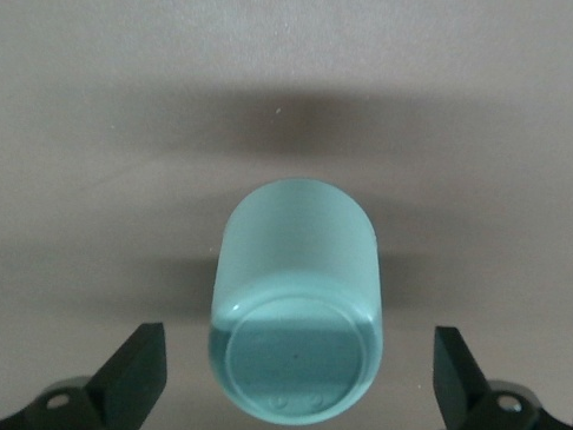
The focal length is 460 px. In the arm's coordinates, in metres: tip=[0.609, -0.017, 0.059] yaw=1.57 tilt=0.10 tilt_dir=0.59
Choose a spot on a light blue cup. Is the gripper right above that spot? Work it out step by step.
Light blue cup: at (296, 345)
Going straight down, the gripper lands at: (304, 337)
Error right in the picture ≈ -0.002 m
Error up in the picture ≈ 0.010 m
Picture right, in the arm's axes = (cos(yaw), sin(yaw)) = (cos(1.57), sin(1.57)) = (0.001, 1.000)
Picture up, in the arm's axes = (-sin(yaw), cos(yaw)) = (-1.000, 0.001)
Move = error right * picture right + error up * picture up = -0.002 * (0.001, 1.000) + 0.010 * (-1.000, 0.001) = (-0.010, -0.002) m
New position = tip + move = (0.609, -0.017) + (-0.010, -0.002) = (0.599, -0.019) m
Distance to move = sqrt((-0.010)^2 + (-0.002)^2) = 0.010 m
Lined up (within 0.02 m)? 0.010 < 0.02, so yes
